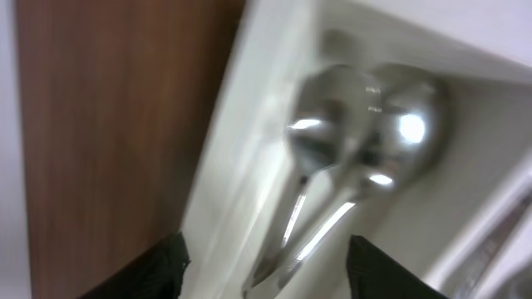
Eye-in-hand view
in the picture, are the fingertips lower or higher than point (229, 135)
lower
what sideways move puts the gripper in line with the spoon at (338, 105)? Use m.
right by 0.039
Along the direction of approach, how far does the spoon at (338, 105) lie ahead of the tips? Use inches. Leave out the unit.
2.6
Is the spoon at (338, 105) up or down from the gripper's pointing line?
up
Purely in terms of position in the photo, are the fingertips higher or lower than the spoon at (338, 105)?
lower
